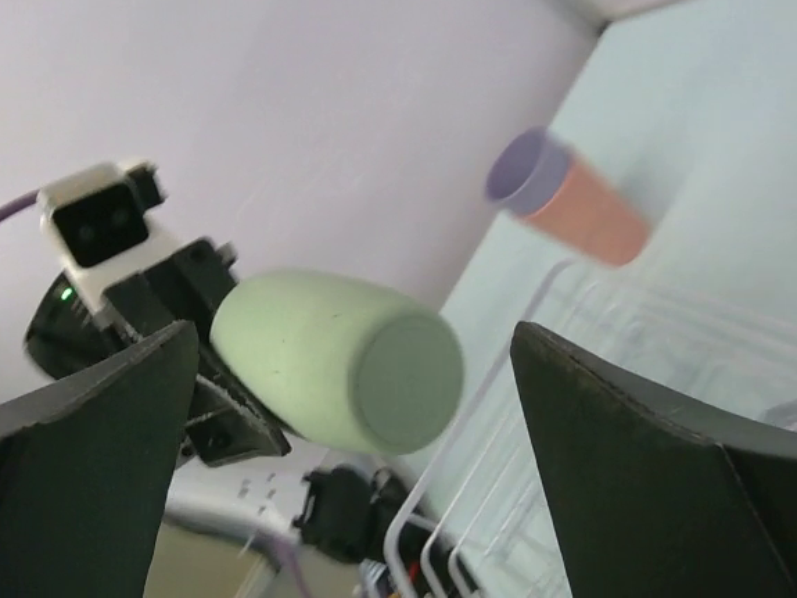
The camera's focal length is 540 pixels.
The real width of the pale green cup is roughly 2.4 inches.
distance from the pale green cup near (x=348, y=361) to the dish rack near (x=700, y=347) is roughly 15.3 inches
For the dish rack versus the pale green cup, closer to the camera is the pale green cup.
